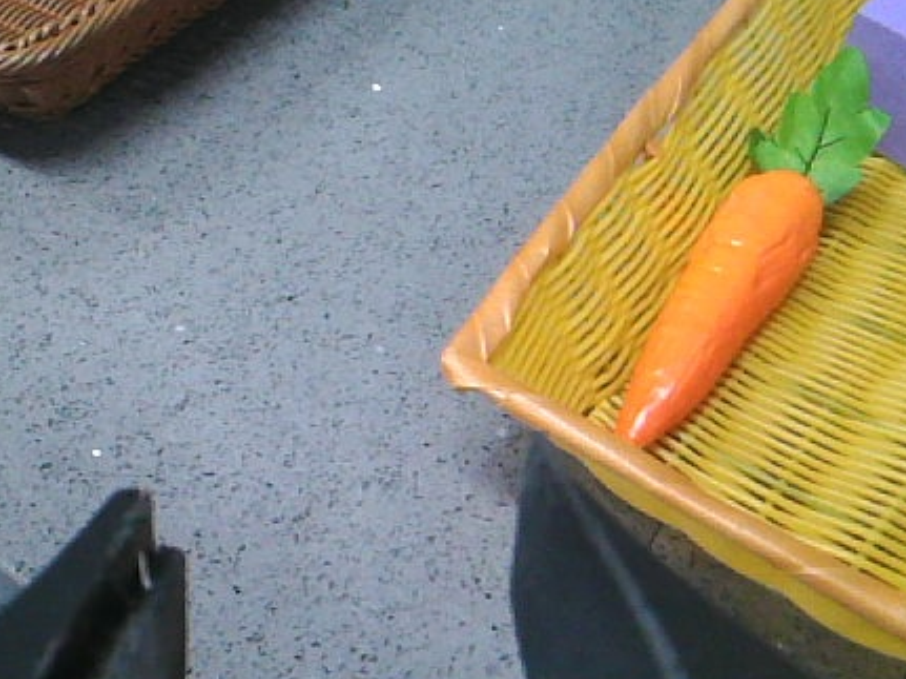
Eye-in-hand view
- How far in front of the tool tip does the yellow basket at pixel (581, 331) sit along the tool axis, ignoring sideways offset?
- Roughly 23.2 cm.
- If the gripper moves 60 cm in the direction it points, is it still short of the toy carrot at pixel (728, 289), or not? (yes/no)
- No.
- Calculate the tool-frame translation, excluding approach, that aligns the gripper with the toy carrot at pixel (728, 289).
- Right 14.0 cm, then down 6.4 cm.
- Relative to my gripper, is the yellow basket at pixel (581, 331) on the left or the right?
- Right.
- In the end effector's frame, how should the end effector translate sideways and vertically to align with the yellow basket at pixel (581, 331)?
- Right 8.5 cm, then down 7.4 cm.
